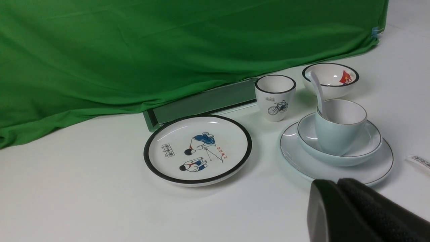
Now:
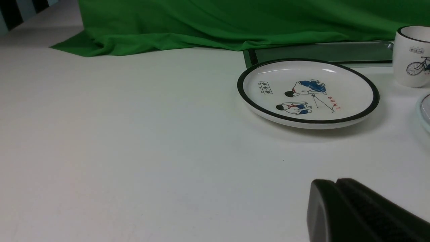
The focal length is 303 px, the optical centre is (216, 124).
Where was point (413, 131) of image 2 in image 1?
[278, 163]
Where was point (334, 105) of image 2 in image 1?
[222, 155]
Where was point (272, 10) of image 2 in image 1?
[159, 73]
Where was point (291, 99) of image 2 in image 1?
[190, 157]
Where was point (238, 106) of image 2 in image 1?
[149, 175]
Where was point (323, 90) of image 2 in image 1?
[213, 142]
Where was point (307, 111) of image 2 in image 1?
[203, 166]
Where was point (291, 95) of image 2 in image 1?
[190, 153]
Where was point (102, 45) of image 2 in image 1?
[3, 138]
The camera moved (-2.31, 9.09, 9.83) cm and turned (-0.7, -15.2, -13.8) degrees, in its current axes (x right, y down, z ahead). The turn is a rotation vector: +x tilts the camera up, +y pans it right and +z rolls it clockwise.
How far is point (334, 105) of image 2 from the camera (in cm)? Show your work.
In image 1: (222, 155)
Lens distortion: small
Corrected for the turn = (222, 155) rotated by (0.7, 15.2, 13.8) degrees = (296, 163)
Parallax in y = 163 - 105 = 58 px
Pixels from centre = 163 - 124 = 39 px
Depth = (focal length * move down - pixels from centre * move ahead) / parallax = (303 * 9.09 - 39 * 9.83) / 58 = (2754.27 - 383.37) / 58 = 2370.9 / 58 = 40.9 cm
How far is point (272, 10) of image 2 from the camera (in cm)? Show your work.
In image 1: (159, 73)
Lens distortion: small
Corrected for the turn = (159, 73) rotated by (0.7, 15.2, 13.8) degrees = (253, 67)
Parallax in y = 67 - 10 = 57 px
Pixels from centre = 67 - 124 = -57 px
Depth = (focal length * move down - pixels from centre * move ahead) / parallax = (303 * 9.09 - (-57) * 9.83) / 57 = (2754.27 - (-560.31)) / 57 = 3314.58 / 57 = 58.2 cm
